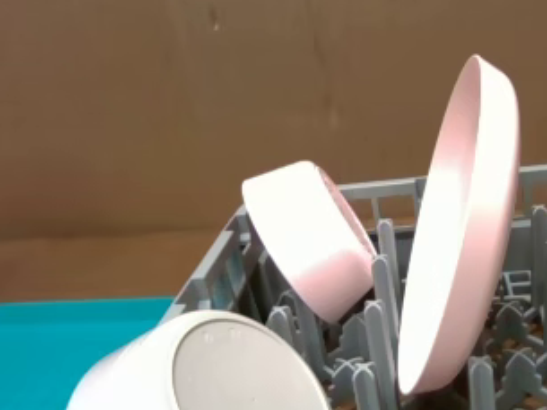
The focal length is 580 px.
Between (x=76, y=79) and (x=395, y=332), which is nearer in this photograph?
(x=395, y=332)

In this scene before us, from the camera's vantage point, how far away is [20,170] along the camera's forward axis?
2.539 feet

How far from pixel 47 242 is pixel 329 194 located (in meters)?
0.517

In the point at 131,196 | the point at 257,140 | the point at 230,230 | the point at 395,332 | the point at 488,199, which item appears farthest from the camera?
the point at 131,196

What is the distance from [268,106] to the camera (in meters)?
0.625

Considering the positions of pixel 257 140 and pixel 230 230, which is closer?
pixel 230 230

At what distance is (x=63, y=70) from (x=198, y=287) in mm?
424

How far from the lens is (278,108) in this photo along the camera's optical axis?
62.1 centimetres

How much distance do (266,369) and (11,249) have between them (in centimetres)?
62.1

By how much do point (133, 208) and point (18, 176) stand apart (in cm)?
15.4

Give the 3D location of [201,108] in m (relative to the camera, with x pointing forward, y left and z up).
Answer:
(0.651, 0.073, 0.103)

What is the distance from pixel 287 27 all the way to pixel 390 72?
0.358ft

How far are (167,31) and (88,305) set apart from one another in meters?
0.284

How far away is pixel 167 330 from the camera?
0.250 metres

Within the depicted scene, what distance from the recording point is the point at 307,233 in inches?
14.29

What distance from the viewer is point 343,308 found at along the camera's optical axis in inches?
14.94

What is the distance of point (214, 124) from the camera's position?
0.654 meters

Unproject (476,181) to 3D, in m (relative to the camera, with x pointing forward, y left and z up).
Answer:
(0.223, -0.081, 0.009)

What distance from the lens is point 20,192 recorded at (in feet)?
2.595

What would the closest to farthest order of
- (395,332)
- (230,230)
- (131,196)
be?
(395,332)
(230,230)
(131,196)

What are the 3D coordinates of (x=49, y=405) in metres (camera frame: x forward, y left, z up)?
(0.444, 0.160, -0.146)

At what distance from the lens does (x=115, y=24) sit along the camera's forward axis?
644 mm

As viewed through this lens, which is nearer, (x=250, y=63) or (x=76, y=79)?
(x=250, y=63)
